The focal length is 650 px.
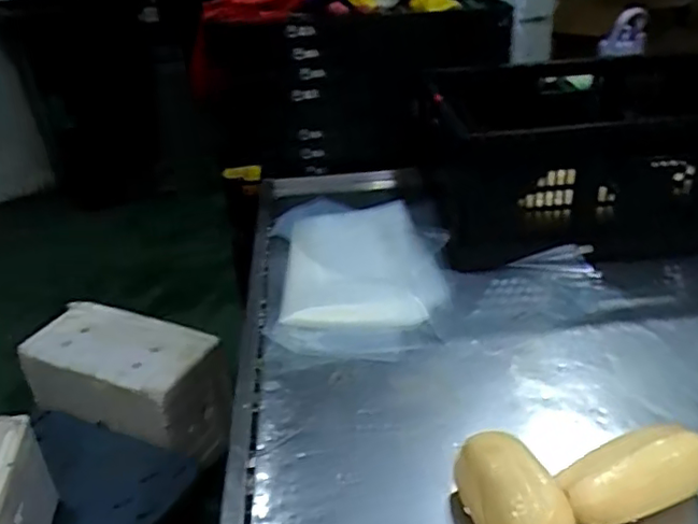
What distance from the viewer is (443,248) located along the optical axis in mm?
1046

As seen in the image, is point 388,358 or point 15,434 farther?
point 15,434

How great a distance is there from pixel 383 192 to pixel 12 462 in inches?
35.64

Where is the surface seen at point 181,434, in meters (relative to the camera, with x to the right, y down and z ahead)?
(-0.441, 0.453, 1.710)

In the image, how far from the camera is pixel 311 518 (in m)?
0.642

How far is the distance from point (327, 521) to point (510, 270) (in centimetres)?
52.7

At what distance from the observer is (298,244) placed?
3.512ft

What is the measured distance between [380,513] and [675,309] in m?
0.550

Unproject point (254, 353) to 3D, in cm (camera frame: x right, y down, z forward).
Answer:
(-12.3, 11.9, 84.8)

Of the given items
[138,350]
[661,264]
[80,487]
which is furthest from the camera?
[138,350]

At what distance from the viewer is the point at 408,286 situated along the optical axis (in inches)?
38.38

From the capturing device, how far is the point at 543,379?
80.7 cm

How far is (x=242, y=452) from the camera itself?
0.696 meters

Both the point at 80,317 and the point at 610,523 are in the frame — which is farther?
the point at 80,317

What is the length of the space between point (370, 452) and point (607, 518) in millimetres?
248

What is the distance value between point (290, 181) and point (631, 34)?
2.706 ft

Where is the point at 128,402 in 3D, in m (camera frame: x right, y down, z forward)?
(-0.532, 0.340, 1.572)

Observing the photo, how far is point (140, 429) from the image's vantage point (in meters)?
1.648

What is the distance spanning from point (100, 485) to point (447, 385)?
3.378 feet

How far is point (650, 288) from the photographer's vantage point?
0.967 metres

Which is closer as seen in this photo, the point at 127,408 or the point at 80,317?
the point at 127,408

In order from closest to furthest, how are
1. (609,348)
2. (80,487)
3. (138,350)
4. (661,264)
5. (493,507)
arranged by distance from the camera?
(493,507) → (609,348) → (661,264) → (80,487) → (138,350)

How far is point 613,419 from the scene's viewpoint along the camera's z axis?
2.403ft
